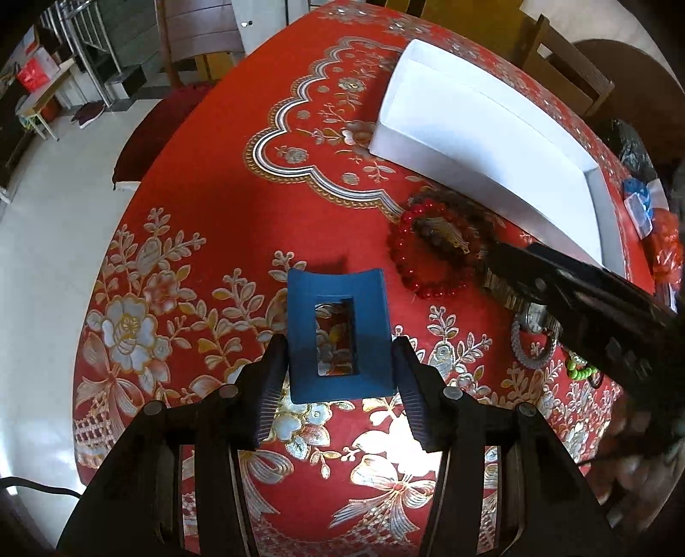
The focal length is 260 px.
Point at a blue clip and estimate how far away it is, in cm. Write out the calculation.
Position in the image: (360, 291)
Opposite edges: (336, 275), (343, 399)
Apparent span = sqrt((343 - 336)^2 + (399 - 275)^2) = 124 px
Real span: about 5.8 cm
Distance from the camera = focal length * real span / apparent span = 260 * 5.8 / 124 = 12.2 cm
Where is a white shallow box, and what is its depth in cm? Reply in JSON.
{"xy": [455, 124], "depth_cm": 20.8}
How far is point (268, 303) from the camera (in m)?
0.149
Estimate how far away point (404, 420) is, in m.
0.143
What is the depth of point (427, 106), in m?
0.209
